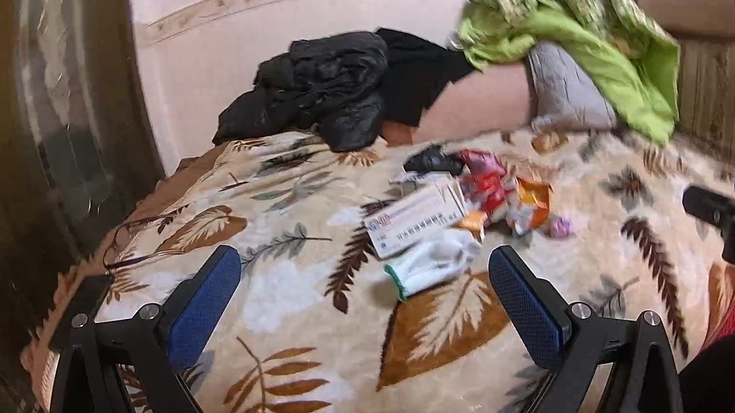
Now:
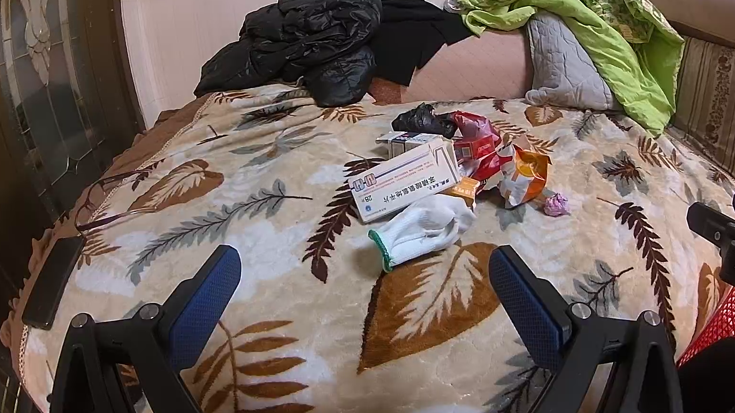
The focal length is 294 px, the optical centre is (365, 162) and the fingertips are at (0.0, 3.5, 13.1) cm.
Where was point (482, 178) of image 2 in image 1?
[489, 211]
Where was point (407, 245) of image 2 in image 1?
[420, 276]
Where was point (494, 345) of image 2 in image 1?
[502, 360]
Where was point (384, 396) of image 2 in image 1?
[401, 410]
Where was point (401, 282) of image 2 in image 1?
[415, 309]
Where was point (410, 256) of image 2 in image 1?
[423, 286]
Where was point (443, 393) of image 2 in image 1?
[455, 405]
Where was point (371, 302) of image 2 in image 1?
[388, 329]
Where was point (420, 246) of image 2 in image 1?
[431, 276]
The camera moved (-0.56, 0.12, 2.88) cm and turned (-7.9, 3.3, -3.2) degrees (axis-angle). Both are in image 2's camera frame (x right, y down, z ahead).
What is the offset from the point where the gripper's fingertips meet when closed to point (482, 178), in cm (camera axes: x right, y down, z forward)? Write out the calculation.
Same point in image 1: (489, 211)
Lens distortion: too large to triangulate
Depth ≈ 34.0 cm
Right of the camera ≈ 14.3 cm
Down from the camera ≈ 2.0 cm
Offset = (right, down, depth) - fingertips = (14.3, 2.0, 34.0) - (0.0, 3.5, 13.1) = (14.3, -1.5, 20.9) cm
Between the fingers? no
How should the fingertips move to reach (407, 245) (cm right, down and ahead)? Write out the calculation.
Same point in image 1: (420, 276)
Lens distortion: too large to triangulate
Depth ≈ 23.8 cm
Right of the camera ≈ 3.5 cm
Down from the camera ≈ 7.0 cm
Offset = (right, down, depth) - fingertips = (3.5, 7.0, 23.8) - (0.0, 3.5, 13.1) = (3.5, 3.5, 10.7) cm
Between the fingers? no
